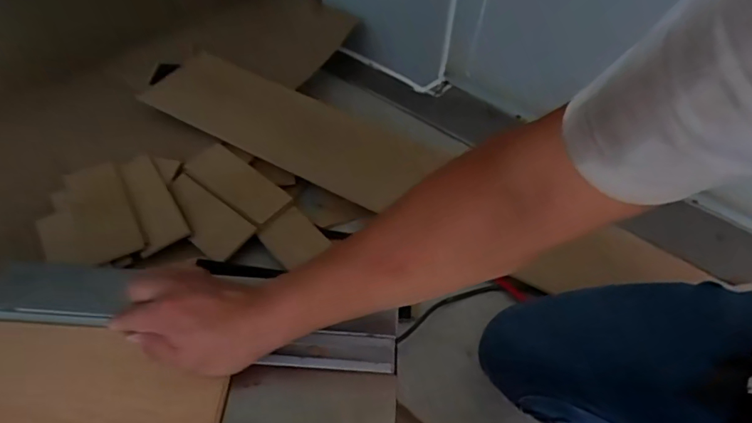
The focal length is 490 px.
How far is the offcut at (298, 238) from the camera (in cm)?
85.7
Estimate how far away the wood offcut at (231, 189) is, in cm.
91.7
